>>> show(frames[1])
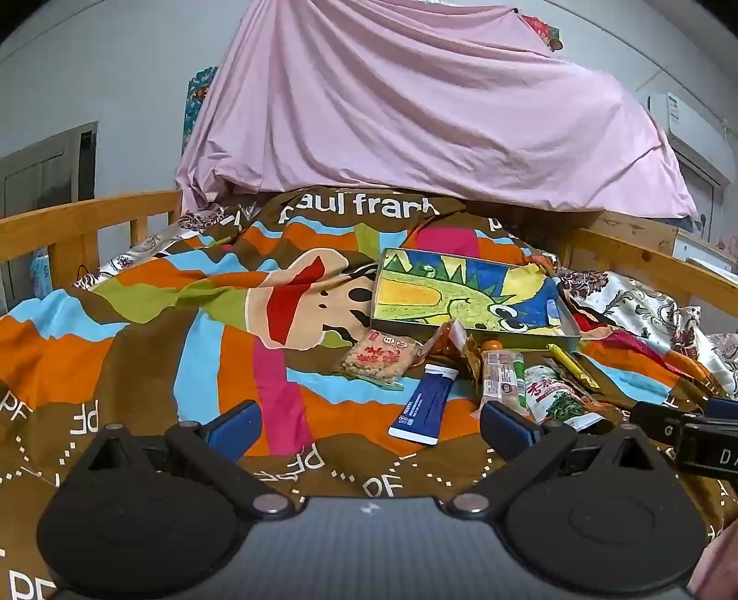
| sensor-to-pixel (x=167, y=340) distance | 28.3 cm. |
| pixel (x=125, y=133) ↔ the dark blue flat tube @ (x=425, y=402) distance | 142.1 cm. |
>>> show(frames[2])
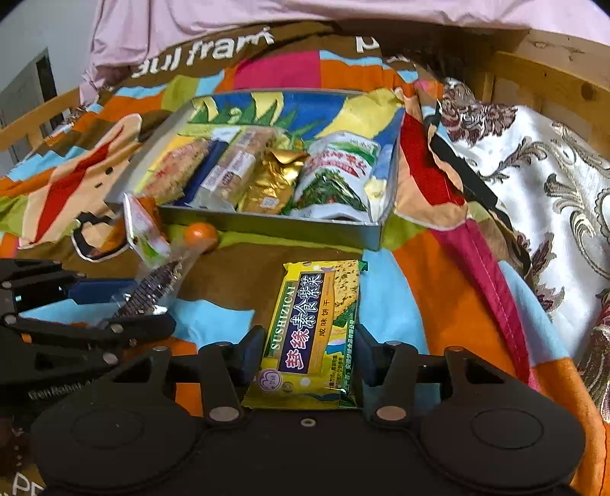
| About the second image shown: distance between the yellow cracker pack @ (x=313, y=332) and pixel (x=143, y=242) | 18.4 cm. |
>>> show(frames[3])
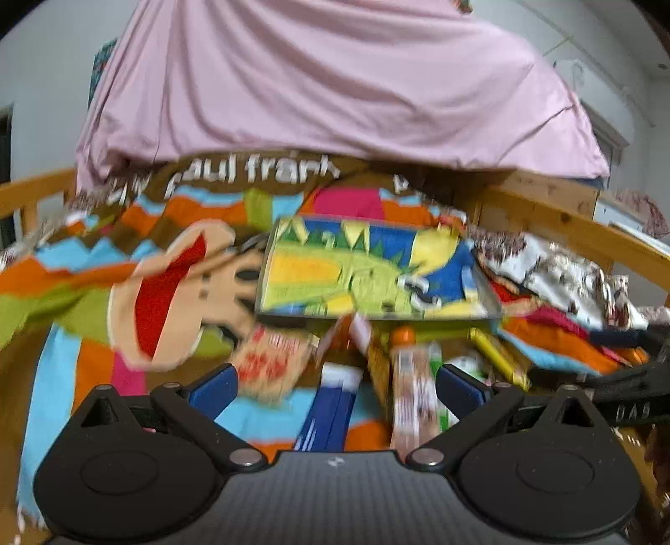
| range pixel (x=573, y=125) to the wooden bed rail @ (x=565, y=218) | 40.9 cm. |
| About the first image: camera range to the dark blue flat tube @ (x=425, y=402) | 33.6 cm. |
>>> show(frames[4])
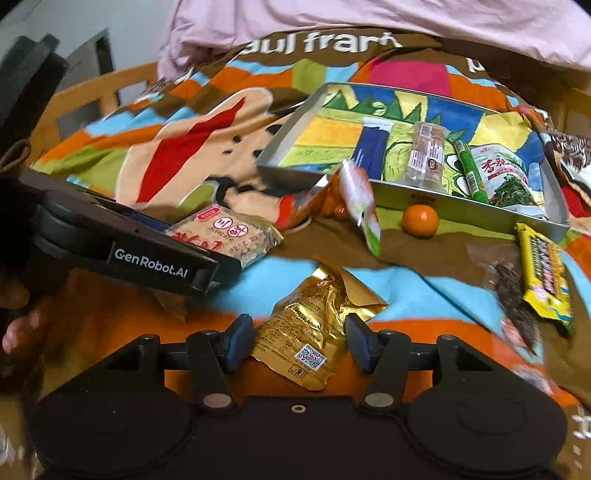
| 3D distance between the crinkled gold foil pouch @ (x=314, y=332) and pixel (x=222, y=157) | 27.7 cm. |
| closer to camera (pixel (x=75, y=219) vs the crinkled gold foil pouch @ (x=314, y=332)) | Pixel (x=75, y=219). |
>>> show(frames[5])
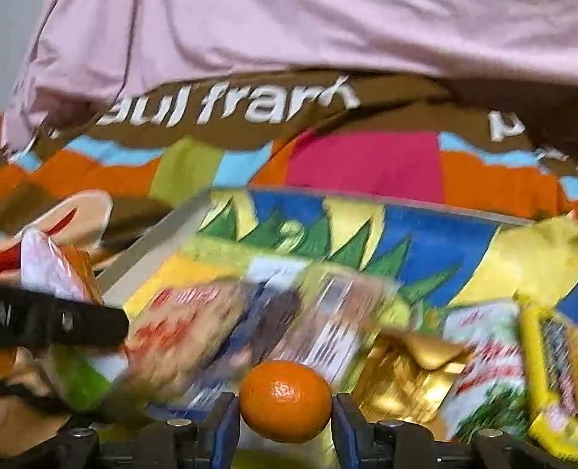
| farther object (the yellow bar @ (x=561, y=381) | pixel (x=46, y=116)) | Pixel (x=46, y=116). |
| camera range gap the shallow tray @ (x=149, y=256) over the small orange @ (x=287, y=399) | 23.3 cm. |
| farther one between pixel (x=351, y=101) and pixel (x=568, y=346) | Pixel (x=351, y=101). |
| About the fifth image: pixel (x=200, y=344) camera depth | 23.9 cm. |
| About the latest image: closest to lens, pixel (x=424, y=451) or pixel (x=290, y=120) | Pixel (x=424, y=451). |
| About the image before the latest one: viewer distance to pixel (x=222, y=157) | 32.7 cm. |
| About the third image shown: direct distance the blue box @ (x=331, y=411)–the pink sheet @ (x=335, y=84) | 71.3 cm. |
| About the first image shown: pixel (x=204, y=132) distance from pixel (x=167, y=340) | 77.9 cm. |
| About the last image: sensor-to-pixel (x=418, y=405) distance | 19.1 cm. |
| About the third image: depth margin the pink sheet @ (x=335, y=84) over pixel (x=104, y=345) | 39.8 cm. |
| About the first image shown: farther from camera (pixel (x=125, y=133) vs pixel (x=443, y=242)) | Pixel (x=125, y=133). |
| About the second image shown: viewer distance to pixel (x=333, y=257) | 21.6 cm. |
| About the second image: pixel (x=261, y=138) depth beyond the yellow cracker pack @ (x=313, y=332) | 16.5 cm. |
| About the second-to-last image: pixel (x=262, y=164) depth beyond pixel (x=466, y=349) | 21.2 cm. |
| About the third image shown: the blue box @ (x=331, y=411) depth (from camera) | 25.2 cm. |
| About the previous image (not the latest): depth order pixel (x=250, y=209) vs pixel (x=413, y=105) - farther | Pixel (x=413, y=105). |
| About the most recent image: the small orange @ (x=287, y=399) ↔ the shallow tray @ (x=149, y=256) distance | 26.1 cm. |
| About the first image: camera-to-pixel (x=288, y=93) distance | 84.0 cm. |
